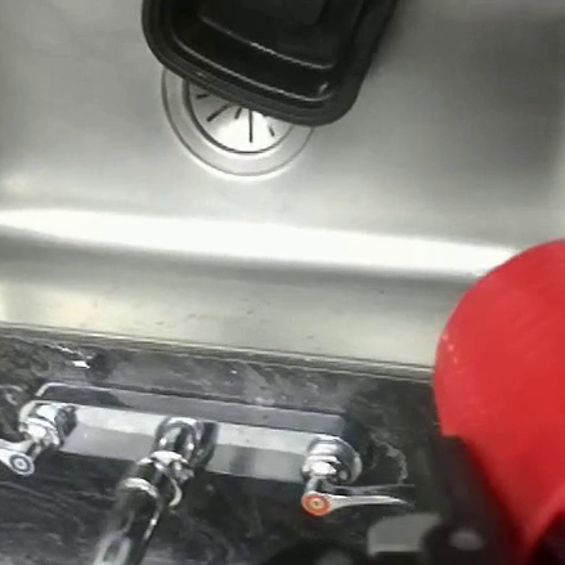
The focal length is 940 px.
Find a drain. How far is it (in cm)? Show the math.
Position in the image: (245, 142)
Opposite edges: (165, 109), (291, 160)
Apparent size = √((291 − 165)² + (160 − 109)²) = 136 px
Physical size ≈ 10.2 cm
Distance = focal length × physical size ÷ apparent size = 940 × 10.2 ÷ 136 = 70.5 cm
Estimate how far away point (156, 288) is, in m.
0.734
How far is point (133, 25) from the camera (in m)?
0.678
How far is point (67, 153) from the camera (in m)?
0.750
